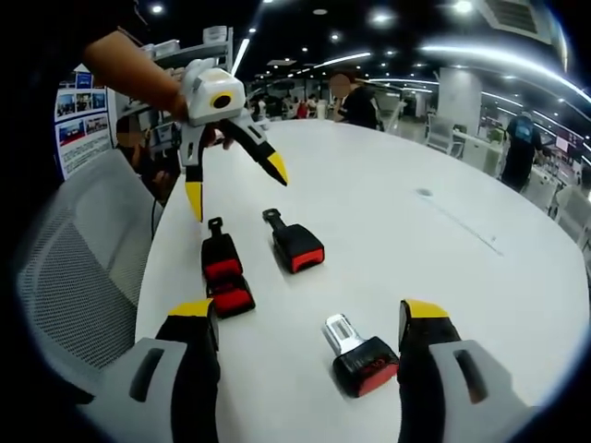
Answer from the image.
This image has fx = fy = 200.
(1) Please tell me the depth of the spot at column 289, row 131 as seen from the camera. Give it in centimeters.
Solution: 120.0
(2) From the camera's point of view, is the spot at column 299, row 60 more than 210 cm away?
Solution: yes
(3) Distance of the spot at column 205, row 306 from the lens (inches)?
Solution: 3.0
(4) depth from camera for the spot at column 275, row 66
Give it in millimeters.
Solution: 5046
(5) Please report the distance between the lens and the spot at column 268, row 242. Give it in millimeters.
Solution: 301
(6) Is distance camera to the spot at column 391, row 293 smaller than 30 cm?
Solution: yes
